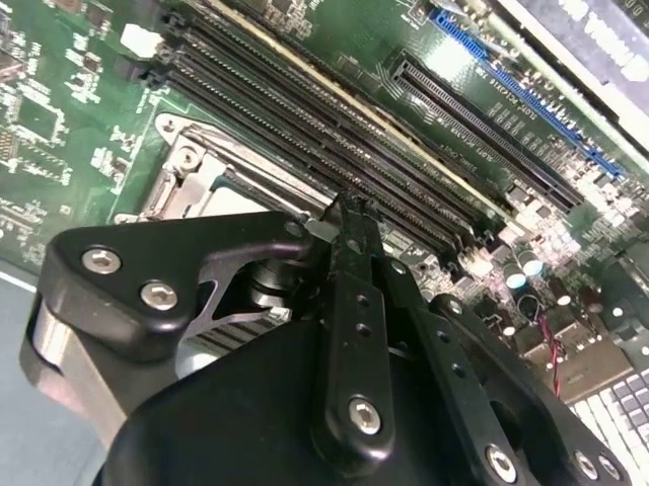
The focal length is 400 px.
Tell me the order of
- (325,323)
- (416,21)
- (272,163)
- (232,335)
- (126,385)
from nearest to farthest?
(126,385), (325,323), (416,21), (272,163), (232,335)

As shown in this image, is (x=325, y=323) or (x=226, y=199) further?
(x=226, y=199)

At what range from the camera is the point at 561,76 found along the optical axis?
0.07 metres

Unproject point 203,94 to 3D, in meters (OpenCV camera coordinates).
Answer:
(-0.043, -0.053, 0.143)

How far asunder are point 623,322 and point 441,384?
5.83 inches

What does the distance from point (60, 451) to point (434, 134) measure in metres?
0.20

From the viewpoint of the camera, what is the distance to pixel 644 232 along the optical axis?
169 mm

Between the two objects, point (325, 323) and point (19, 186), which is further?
point (19, 186)

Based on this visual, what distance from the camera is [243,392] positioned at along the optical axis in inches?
2.55

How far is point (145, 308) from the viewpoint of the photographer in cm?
6.6

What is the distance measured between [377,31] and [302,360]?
110 millimetres

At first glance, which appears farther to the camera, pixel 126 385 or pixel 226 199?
pixel 226 199

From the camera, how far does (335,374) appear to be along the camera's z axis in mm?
68

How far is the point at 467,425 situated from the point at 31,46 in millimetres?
180

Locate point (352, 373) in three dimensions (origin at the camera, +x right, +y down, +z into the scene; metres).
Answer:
(0.005, 0.023, 0.070)

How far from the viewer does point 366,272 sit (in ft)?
0.36

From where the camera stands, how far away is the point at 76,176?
17.2cm

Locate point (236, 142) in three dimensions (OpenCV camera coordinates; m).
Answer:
(-0.033, -0.038, 0.156)

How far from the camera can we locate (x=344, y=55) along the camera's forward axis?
0.14m

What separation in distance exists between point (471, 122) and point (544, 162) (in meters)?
0.04

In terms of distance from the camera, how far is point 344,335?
78 mm

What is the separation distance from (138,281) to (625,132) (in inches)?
3.84

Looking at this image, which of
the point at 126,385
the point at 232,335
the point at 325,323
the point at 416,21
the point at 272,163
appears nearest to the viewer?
the point at 126,385
